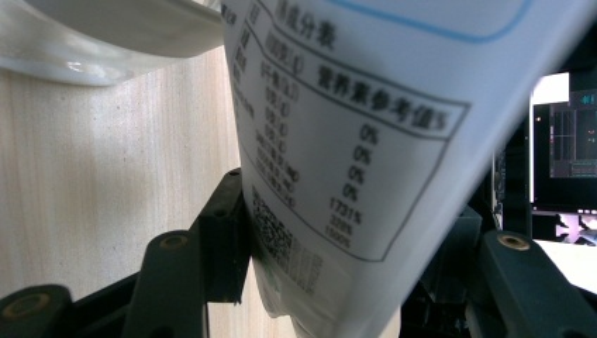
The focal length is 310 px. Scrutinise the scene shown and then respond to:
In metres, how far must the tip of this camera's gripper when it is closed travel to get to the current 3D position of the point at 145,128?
0.115

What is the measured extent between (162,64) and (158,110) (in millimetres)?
28

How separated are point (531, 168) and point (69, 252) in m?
1.463

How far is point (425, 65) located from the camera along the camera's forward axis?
0.124 ft

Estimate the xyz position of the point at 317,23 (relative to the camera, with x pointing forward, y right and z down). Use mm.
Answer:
(40, 3, -19)

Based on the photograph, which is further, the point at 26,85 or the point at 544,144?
the point at 544,144

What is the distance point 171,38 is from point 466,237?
3.94 inches

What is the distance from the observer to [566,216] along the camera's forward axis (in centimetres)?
114.1

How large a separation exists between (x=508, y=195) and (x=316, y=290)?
1.496 meters

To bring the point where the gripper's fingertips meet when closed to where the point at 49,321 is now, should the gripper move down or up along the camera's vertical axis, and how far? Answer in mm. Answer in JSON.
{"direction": "down", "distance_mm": 18}

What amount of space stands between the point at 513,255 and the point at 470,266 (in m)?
0.013

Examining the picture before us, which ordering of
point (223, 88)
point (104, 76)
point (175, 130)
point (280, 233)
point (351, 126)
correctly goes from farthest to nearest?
1. point (223, 88)
2. point (175, 130)
3. point (104, 76)
4. point (280, 233)
5. point (351, 126)

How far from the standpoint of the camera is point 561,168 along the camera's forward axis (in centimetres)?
113.5

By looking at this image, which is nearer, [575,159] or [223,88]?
[223,88]

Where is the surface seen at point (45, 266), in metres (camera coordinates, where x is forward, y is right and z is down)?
(0.133, -0.111, 0.043)

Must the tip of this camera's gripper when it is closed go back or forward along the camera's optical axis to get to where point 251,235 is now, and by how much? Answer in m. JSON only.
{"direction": "back", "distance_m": 0.030}

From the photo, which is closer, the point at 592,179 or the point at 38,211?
the point at 38,211

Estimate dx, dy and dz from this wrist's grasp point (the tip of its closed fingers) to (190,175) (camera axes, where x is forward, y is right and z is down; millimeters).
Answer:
(81, -77, -2)

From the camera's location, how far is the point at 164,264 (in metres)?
0.061

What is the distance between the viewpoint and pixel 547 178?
45.97 inches

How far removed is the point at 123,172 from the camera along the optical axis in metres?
0.161

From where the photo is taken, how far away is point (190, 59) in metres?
0.196

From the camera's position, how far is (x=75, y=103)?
5.66 inches

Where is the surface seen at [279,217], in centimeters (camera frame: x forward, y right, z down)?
(6.4, -0.4, 1.0)

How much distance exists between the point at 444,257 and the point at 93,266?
15.7 centimetres

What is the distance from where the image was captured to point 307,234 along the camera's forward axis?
6.1 centimetres

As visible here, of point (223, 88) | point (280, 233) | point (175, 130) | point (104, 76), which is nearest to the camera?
point (280, 233)
